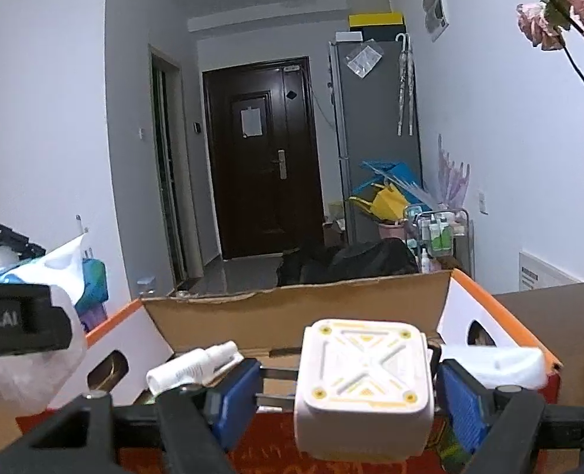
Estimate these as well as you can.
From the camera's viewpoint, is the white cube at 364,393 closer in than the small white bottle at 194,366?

yep

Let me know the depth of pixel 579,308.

422 millimeters

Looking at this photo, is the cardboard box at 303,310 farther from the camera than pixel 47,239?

nope

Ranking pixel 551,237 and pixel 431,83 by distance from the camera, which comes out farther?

pixel 431,83

